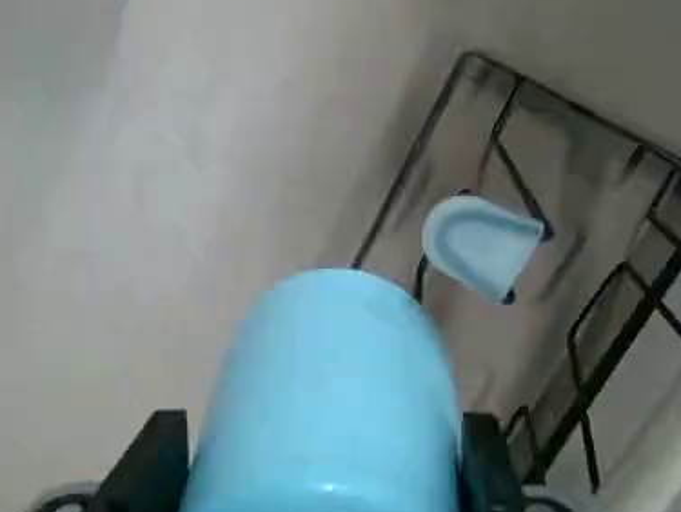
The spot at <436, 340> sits 17 centimetres from the camera.
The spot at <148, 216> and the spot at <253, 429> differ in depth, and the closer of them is the spot at <253, 429>.
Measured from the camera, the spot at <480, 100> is 30 centimetres away.
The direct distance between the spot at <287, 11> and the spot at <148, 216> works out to 11 centimetres.
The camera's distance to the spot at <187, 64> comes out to 31 centimetres.
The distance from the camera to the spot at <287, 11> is 30 centimetres.
